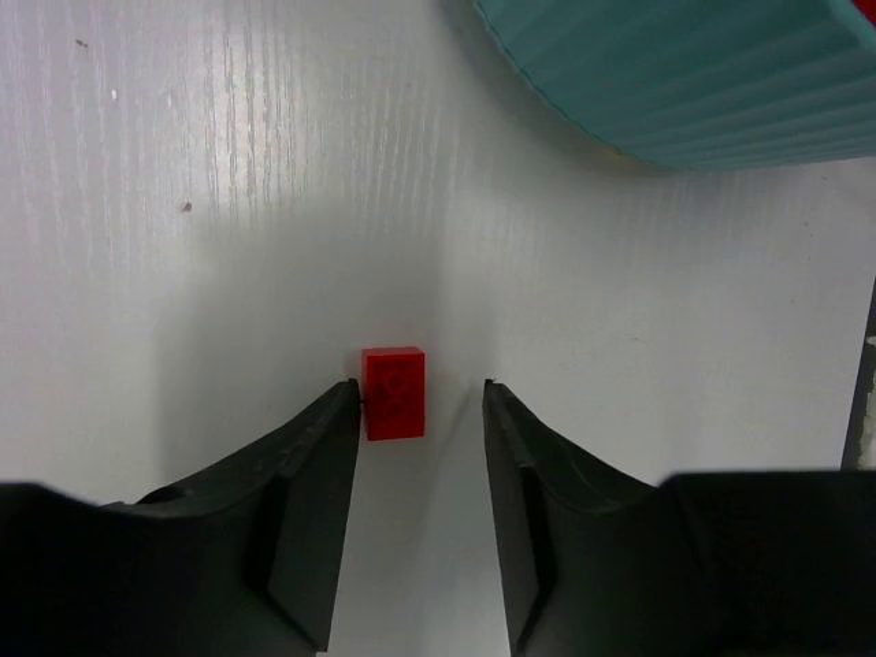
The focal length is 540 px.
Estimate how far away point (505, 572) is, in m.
0.108
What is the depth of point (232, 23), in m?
0.128
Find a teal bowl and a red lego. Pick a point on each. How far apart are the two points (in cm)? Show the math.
Teal bowl: at (682, 82), depth: about 9.4 cm
Red lego: at (393, 372), depth: about 14.5 cm
Offset across the image: about 7.8 cm
Depth offset = 14.5 - 9.4 = 5.1 cm
Total distance = sqrt(offset across the image^2 + depth offset^2) = sqrt(7.8^2 + 5.1^2) = 9.3 cm
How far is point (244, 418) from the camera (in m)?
0.145
